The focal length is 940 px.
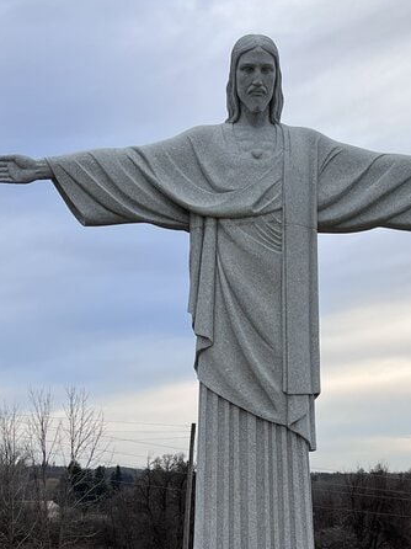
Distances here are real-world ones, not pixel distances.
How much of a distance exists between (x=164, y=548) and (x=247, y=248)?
136ft

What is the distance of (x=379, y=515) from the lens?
155ft

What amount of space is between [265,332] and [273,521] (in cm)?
106

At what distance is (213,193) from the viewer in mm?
5585

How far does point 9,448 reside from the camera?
134 ft

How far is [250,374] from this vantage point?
17.5ft

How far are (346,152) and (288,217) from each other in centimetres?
59

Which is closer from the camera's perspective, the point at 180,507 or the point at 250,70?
the point at 250,70

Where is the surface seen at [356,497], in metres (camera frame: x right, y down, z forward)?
(7.81, 11.53, 47.63)

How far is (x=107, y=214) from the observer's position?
18.6 ft

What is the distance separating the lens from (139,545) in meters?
44.7

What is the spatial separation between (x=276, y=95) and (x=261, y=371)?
1670mm

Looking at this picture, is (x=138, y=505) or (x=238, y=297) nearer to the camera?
(x=238, y=297)

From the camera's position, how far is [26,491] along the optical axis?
40.2m

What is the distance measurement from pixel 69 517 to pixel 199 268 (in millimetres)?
37376

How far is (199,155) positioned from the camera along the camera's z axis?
5.64m

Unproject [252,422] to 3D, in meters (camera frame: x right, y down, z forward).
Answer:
(0.27, 0.84, 5.29)

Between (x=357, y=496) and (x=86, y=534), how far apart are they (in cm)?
1443

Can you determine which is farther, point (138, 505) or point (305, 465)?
point (138, 505)

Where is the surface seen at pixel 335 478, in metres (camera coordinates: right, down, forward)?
(6.98, 10.91, 49.64)

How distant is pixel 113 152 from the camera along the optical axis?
5692 mm
